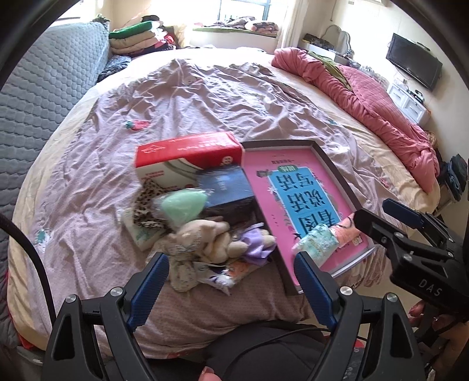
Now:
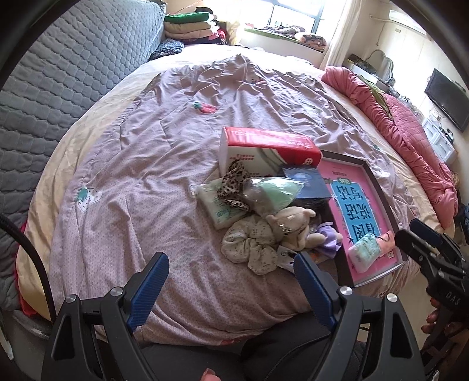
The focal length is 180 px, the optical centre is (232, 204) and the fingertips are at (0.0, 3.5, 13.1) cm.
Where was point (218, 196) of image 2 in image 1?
[133, 220]
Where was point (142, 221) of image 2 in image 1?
[83, 253]
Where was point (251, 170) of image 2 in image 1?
[168, 184]
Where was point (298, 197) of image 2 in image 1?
[210, 206]
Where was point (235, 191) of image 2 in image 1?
[148, 212]
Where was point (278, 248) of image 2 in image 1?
[194, 264]
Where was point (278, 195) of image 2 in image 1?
[174, 212]
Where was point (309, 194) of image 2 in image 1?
[226, 198]
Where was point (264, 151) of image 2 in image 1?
[171, 163]
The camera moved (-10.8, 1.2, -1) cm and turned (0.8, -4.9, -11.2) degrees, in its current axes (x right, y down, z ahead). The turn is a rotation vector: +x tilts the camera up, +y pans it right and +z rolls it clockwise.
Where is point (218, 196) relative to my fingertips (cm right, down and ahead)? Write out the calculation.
Match in image 1: (133, 220)
Lens distortion: too large to triangulate
Depth ≈ 26.2 cm
Right of the camera = (x - centre x) · depth / focal length = (218 - 232) · 26.2 / 180 = -2.0 cm
Down from the camera = (y - centre y) · depth / focal length = (196 - 204) · 26.2 / 180 = -1.2 cm
Offset = (right, down, depth) - fingertips = (-2.0, -1.2, 26.2) - (0.0, 3.5, 13.1) = (-2.0, -4.7, 13.1) cm
Between the fingers? no
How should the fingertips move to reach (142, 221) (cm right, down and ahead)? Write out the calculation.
Match in image 1: (83, 253)
Lens distortion: too large to triangulate
Depth ≈ 25.1 cm
Right of the camera ≈ -13.8 cm
Down from the camera ≈ 2.6 cm
Offset = (right, down, depth) - fingertips = (-13.8, 2.6, 25.1) - (0.0, 3.5, 13.1) = (-13.8, -0.9, 12.0) cm
Between the fingers? no
